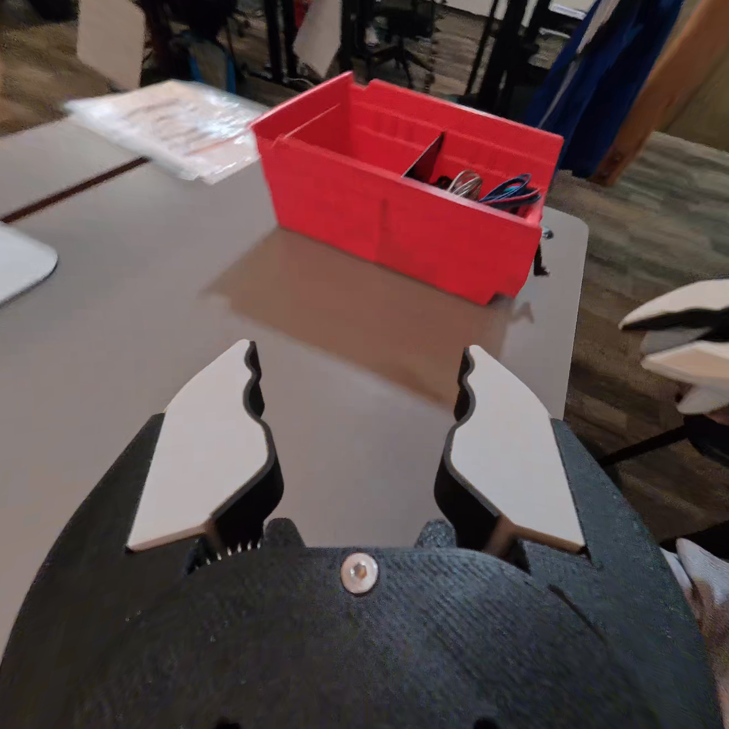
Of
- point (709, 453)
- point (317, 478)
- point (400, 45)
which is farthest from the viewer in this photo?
point (400, 45)

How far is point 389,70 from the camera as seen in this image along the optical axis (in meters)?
3.055

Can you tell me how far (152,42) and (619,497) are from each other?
2.781m

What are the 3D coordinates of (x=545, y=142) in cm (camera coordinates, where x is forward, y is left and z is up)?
(35.7, -21.1, 25.9)

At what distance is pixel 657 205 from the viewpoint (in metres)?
2.123

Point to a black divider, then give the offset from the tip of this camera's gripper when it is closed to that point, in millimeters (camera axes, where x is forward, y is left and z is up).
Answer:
(426, 158), offset (219, -74, 234)

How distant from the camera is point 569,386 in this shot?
1.197 m

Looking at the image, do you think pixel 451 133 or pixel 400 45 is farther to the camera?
pixel 400 45

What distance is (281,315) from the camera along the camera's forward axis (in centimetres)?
29.8

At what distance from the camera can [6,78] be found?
207.3cm

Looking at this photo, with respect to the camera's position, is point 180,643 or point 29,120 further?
point 29,120

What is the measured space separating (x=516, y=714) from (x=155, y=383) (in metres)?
0.280

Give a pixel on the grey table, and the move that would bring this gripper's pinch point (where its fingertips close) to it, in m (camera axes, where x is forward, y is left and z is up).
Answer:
(118, 315), offset (0.132, 0.221, 0.034)

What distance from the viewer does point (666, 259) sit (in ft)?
5.782

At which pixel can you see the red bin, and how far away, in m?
(394,221), 0.296 m

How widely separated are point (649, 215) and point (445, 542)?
2.904 meters

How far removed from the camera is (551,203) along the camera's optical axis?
1967mm

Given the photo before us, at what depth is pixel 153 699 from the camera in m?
0.038

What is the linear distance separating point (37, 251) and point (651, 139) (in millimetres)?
4348

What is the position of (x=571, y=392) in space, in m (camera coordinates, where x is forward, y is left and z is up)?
(1.184, -0.801, -0.107)
